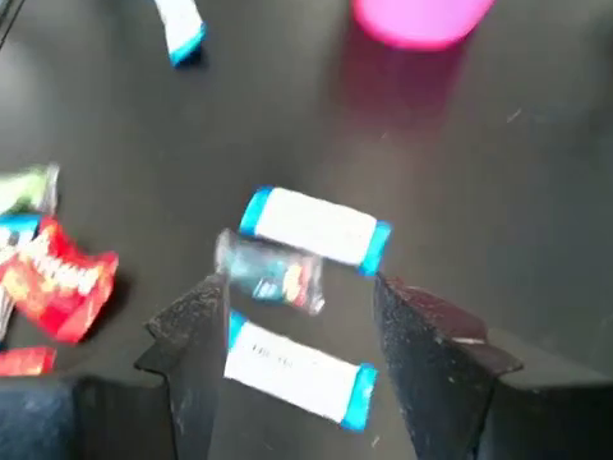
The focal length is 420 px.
Question: Quick one: in the hand's frame, is the pink bowl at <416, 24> up or down from the tool line, and how far (metres)? Just the number. Count down as positive.
Answer: -0.091

Question: Determine the left-right offset of the red candy packet at <55, 281> from the fingertips. Answer in metres. Just the number. Count right as positive.
Answer: -0.133

Question: Relative to the hand, does the pink bowl fall on the left or right?
Answer: right

Question: Along the approach vector, what's the offset from the TCP to the pink bowl (metres)? Just the number.
Answer: 0.265

Question: In the direction the gripper is pointing, how far off is the red candy packet at <55, 281> (metres)? Just the number.
Answer: 0.124

